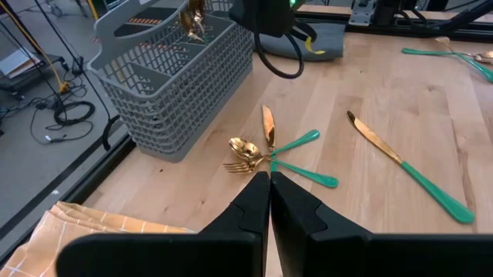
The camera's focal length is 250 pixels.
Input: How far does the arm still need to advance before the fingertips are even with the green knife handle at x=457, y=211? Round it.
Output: Around 16 cm.
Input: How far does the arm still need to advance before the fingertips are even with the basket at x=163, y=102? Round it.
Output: Around 24 cm.
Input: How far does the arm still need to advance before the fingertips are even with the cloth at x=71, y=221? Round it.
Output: Around 14 cm.
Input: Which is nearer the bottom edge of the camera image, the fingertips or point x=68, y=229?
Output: Point x=68, y=229.
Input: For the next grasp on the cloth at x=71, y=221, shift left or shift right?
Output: Left.
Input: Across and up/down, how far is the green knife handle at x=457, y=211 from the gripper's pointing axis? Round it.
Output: Right 25 cm / down 13 cm.
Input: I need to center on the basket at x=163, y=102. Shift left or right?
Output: Left.
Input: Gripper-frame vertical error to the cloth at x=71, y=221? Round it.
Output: Down 13 cm.
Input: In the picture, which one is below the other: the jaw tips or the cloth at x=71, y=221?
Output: The cloth at x=71, y=221.
